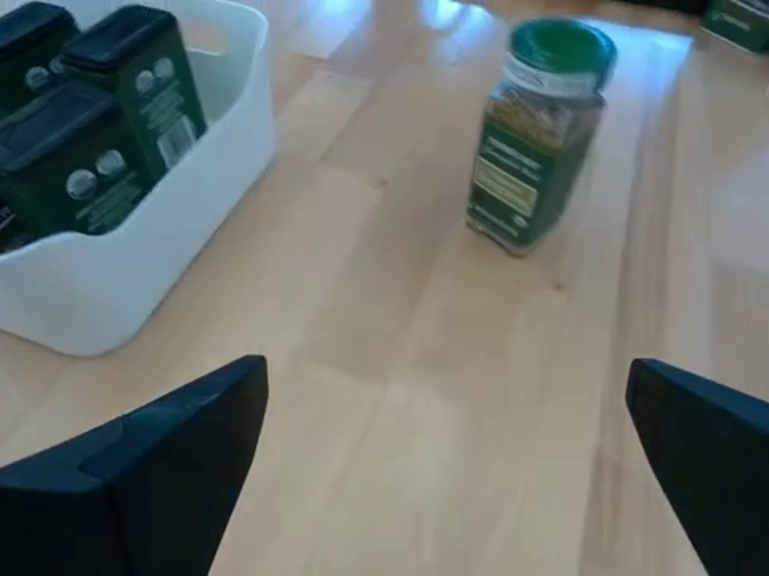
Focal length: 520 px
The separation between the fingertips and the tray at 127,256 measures 17.0 cm.
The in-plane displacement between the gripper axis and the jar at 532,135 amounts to 5.2 cm to the right and 4.3 cm up.
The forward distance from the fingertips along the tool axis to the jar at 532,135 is 13.8 cm.
